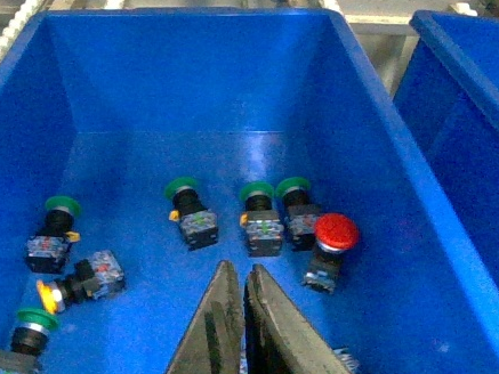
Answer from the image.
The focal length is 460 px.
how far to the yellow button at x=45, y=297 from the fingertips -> The yellow button at x=45, y=297 is located 35.0 cm from the end effector's fingertips.
